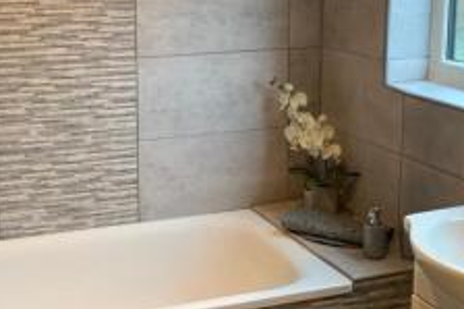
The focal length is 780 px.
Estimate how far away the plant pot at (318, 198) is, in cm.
297.1
